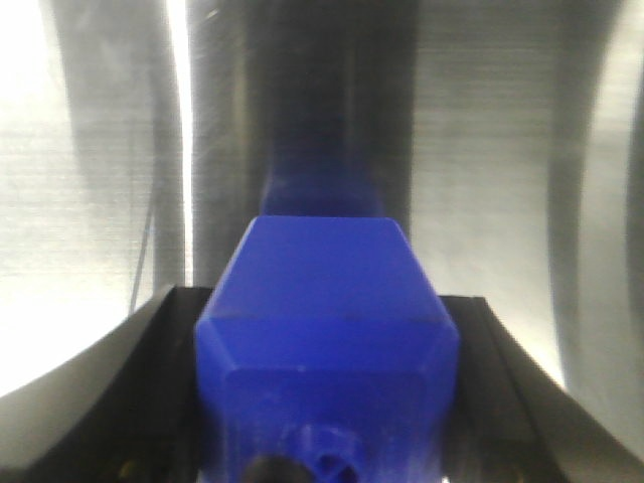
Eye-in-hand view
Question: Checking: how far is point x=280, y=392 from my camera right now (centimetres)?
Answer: I'd estimate 7.5 centimetres.

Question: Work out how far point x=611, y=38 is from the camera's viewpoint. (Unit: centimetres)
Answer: Looks like 14.1 centimetres.

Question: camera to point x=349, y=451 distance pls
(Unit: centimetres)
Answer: 7.5 centimetres, roughly.

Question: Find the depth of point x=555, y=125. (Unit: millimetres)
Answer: Roughly 145 millimetres.

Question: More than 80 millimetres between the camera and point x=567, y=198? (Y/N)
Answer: Y

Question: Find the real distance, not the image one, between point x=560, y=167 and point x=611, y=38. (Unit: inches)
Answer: It comes to 1.5 inches.

